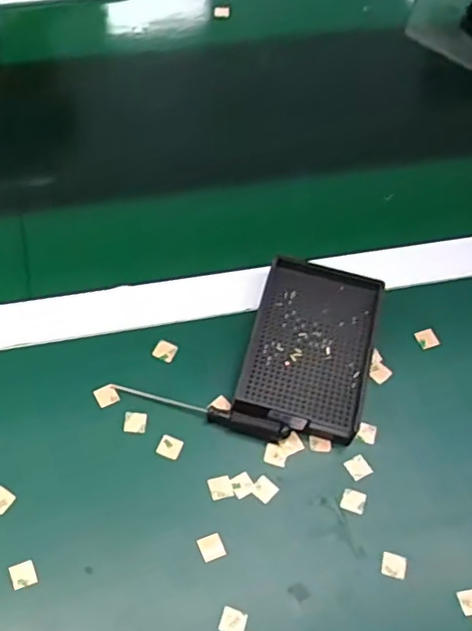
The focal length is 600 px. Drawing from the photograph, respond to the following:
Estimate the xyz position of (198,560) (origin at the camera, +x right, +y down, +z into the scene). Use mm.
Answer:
(-24, 162, 375)

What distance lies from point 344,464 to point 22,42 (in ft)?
2.860

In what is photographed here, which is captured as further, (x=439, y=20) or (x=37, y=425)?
(x=439, y=20)

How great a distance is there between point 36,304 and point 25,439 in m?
0.135

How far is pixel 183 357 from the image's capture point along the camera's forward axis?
461 mm

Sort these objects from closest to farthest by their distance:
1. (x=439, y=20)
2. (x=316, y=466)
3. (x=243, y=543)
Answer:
(x=243, y=543), (x=316, y=466), (x=439, y=20)

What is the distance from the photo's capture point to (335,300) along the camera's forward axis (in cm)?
49.2

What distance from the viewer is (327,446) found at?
0.434 meters

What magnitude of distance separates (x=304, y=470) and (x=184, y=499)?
87mm

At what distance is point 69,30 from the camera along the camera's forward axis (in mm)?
989

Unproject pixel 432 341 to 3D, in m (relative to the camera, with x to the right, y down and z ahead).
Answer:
(0.153, 0.026, 0.501)

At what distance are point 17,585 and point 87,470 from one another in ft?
0.288

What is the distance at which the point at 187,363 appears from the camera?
458mm

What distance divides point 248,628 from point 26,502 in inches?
6.63

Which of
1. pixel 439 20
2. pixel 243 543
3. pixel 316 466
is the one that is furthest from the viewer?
pixel 439 20

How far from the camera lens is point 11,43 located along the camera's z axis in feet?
3.250

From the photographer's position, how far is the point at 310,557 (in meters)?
0.387

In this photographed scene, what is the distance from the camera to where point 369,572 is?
38.7 centimetres

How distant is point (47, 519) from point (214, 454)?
124 mm

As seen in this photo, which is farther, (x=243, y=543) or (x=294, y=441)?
(x=294, y=441)

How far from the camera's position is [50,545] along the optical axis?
1.209ft

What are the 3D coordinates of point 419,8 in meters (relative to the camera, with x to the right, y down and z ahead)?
(0.263, -0.438, 1.021)
